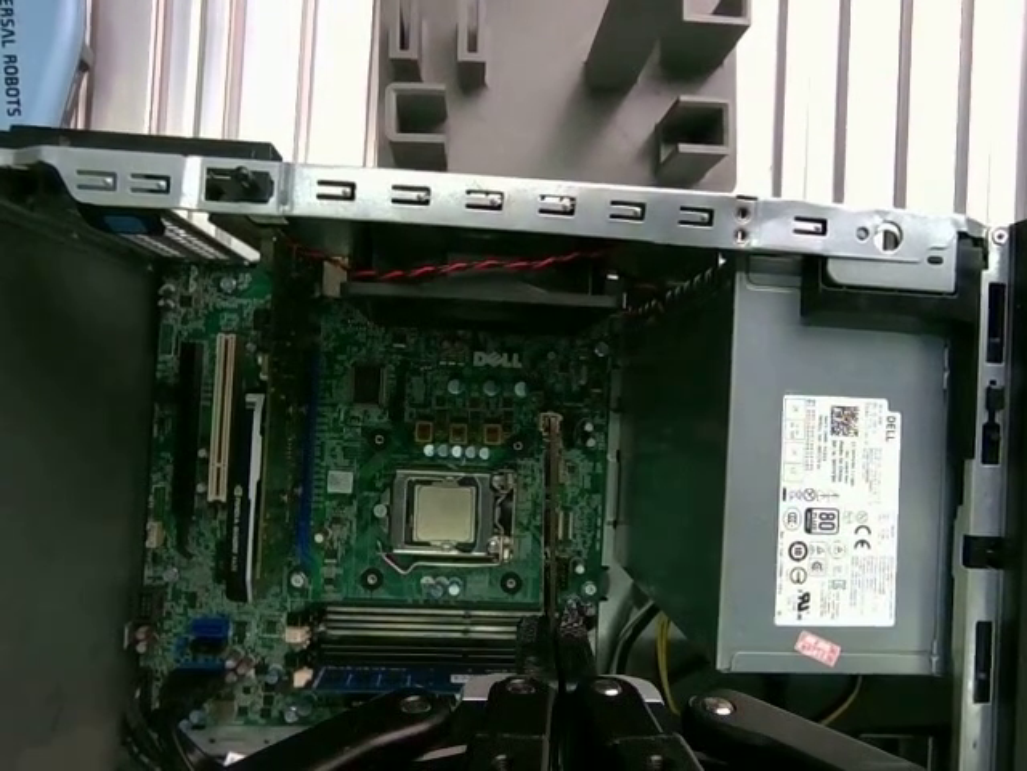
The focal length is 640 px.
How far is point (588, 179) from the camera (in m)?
0.36
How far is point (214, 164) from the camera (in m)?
0.18
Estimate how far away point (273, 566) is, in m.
0.29
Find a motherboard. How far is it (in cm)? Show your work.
Position in the image: (376, 493)
Edge pixels: (149, 491), (603, 513)
Apparent span = sqrt((603 - 149)^2 + (513 - 491)^2) = 455 px
True span: about 24.1 cm
Depth = focal length * true span / apparent span = 640 * 24.1 / 455 = 33.9 cm
